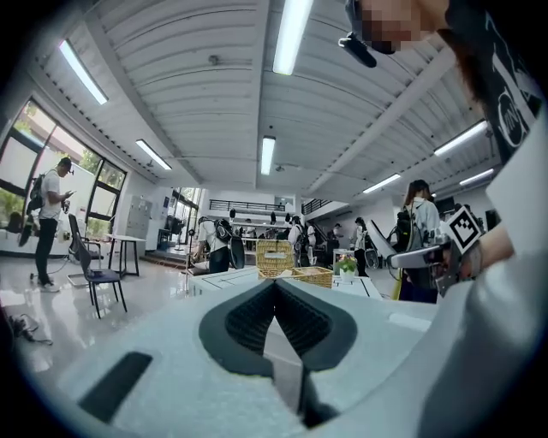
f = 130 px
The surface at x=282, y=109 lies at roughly 1.68 m from the camera.
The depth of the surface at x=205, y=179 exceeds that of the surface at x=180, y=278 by 1.58 m.
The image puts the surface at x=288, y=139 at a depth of 2.37 m.
